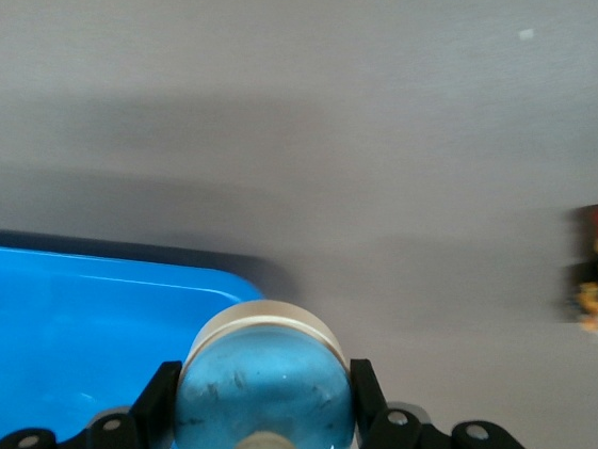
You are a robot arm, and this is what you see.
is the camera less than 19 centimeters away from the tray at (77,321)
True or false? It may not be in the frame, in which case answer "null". False
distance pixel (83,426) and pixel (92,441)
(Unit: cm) 25.5
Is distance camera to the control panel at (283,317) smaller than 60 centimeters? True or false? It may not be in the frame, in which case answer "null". null
